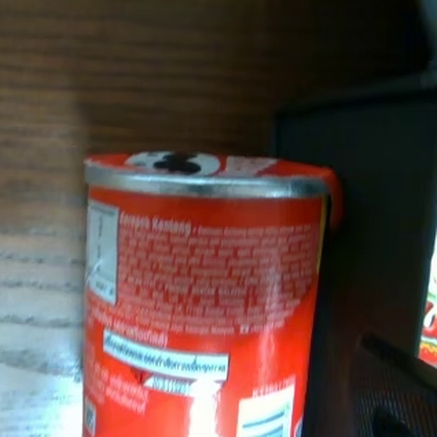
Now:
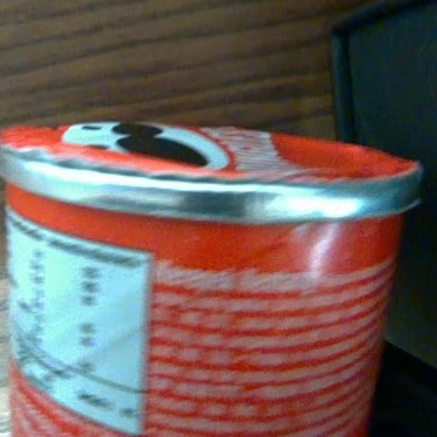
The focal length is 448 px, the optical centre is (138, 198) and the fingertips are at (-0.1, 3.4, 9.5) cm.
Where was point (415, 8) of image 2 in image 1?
[318, 112]
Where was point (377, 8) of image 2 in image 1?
[299, 107]
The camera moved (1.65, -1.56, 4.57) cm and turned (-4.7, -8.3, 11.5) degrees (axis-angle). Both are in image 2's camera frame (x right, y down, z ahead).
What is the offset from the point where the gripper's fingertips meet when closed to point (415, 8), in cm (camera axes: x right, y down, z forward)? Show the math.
In image 1: (318, 112)
Lens distortion: small
With the camera's turn undone = (318, 112) rotated by (4.7, 8.3, -11.5) degrees = (376, 21)
Parallax in x = 376 − 415 = -39 px
Pixels from centre = 376 − 138 = 238 px
Depth = (focal length × move right − pixels from centre × move ahead) / parallax = (448 × 1.65 − 238 × 4.57) / (-39) = (739.2 − 1087.66) / (-39) = -348.46 / (-39) = 8.9 cm
Right of the camera ≈ 5.6 cm
Down from the camera ≈ -3.9 cm
From the fingertips = (right, down, depth) − fingertips = (5.6, -3.9, 8.9) − (-0.1, 3.4, 9.5) = (5.7, -7.3, -0.6) cm
Is that point where the fingertips would close? no
